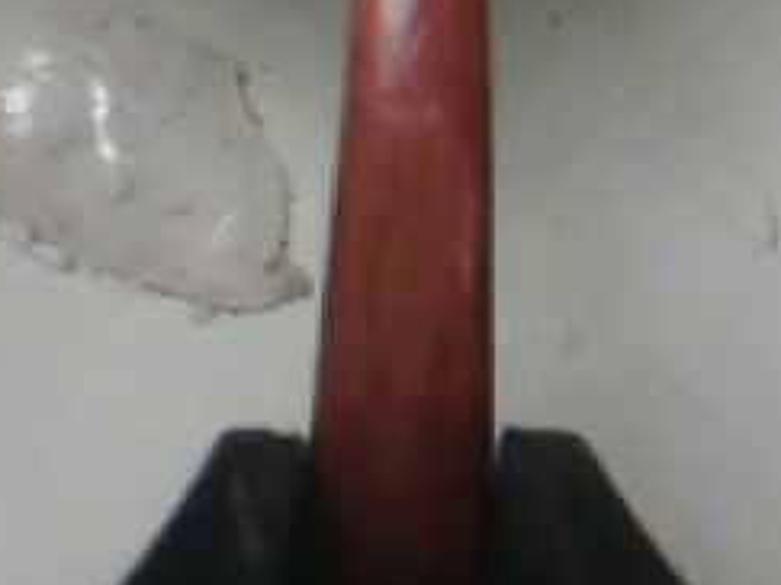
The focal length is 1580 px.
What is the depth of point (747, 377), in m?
0.232
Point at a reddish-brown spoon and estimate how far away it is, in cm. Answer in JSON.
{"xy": [400, 432], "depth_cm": 10.8}
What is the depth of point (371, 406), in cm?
10.8
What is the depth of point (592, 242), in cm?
21.6
